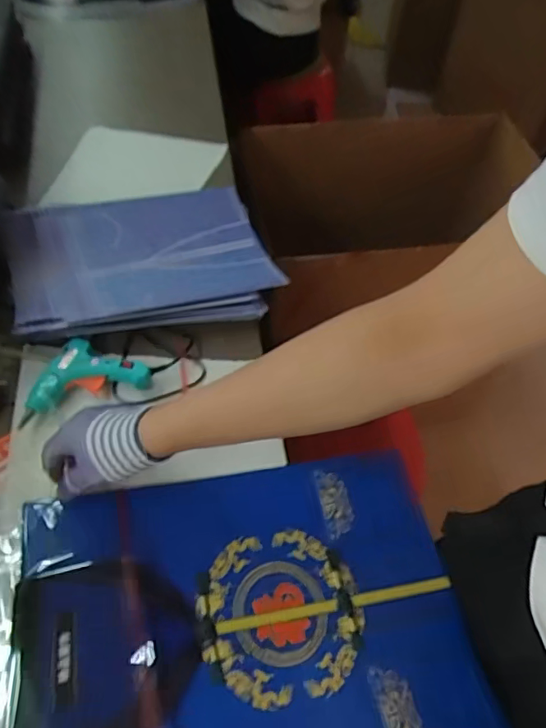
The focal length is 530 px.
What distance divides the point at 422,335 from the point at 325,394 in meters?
0.08

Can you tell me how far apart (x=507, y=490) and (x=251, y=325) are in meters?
0.36

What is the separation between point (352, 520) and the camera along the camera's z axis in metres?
0.53

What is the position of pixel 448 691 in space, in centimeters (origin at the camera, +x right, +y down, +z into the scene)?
(15.0, 27.9, 44.4)

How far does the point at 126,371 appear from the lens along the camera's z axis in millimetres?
602

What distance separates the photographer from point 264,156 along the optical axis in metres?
1.43

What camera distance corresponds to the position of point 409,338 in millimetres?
332

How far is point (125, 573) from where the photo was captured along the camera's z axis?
0.46 metres

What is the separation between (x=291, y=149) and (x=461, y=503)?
3.565 feet

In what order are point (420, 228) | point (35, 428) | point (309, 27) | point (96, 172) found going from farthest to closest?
point (309, 27)
point (420, 228)
point (96, 172)
point (35, 428)

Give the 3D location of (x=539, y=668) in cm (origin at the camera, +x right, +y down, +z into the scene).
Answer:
(21.3, 24.3, 41.8)

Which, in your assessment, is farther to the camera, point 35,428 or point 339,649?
point 35,428

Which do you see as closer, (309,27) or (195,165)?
(195,165)

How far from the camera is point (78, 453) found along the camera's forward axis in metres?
0.46

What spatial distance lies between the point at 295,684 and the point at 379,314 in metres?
0.32

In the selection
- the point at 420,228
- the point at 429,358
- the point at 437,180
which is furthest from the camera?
the point at 420,228

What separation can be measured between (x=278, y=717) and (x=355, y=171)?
54.49 inches

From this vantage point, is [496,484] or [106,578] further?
[496,484]

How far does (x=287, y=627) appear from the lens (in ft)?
1.53

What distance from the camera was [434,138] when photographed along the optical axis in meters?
1.46

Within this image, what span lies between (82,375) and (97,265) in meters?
0.19

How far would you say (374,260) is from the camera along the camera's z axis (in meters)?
0.94

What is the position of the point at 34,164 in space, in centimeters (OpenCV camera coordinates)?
(-42.7, -35.7, 95.7)
